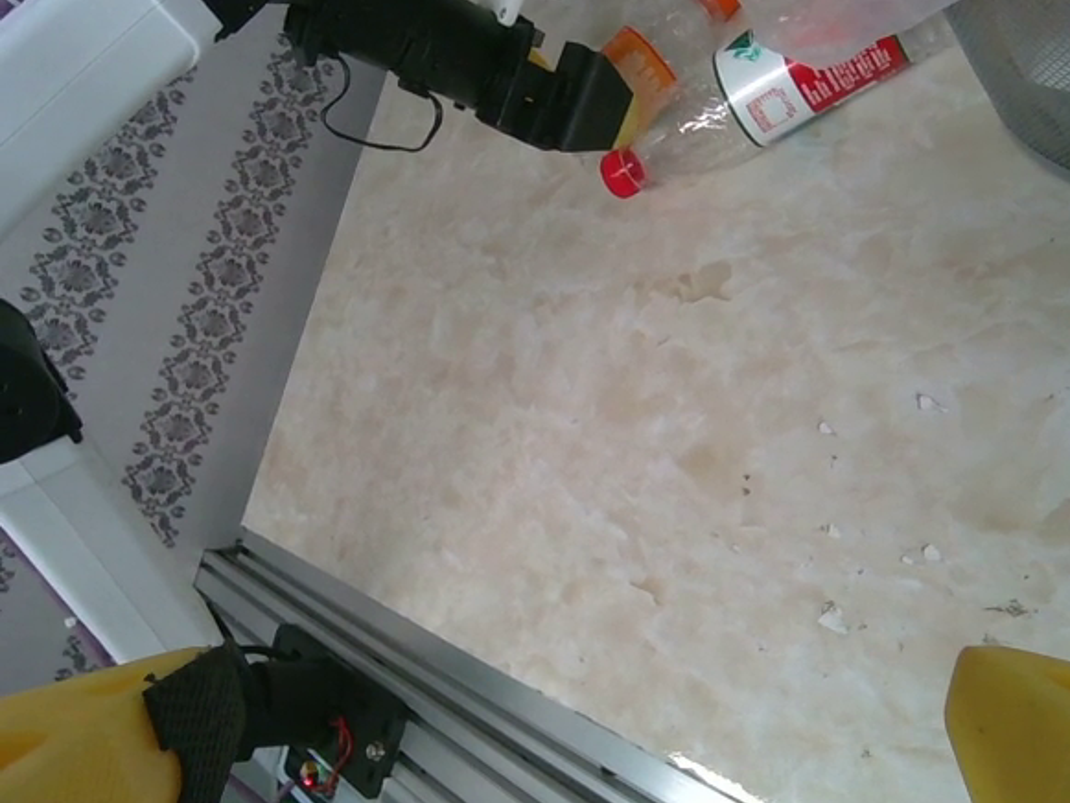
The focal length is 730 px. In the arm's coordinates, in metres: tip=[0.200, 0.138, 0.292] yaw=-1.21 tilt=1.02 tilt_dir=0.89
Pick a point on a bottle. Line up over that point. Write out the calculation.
Bottle: at (750, 96)
Where the gripper would land: (1028, 688)
Gap right in the picture ≈ -0.066 m
Gap up in the picture ≈ 0.311 m
Picture right, in the arm's axes = (cos(yaw), sin(yaw)) = (cos(-1.21), sin(-1.21)) = (0.353, -0.936)
Picture up, in the arm's axes = (-sin(yaw), cos(yaw)) = (0.936, 0.353)
Move = gap right * picture right + gap up * picture up = -0.066 * (0.353, -0.936) + 0.311 * (0.936, 0.353) = (0.268, 0.172) m
New position = tip + move = (0.200, 0.138) + (0.268, 0.172) = (0.468, 0.310) m
Length of the move = sqrt(0.268^2 + 0.172^2) = 0.318 m
Lined up before the move (within 0.02 m)? 0.318 >= 0.02, so no
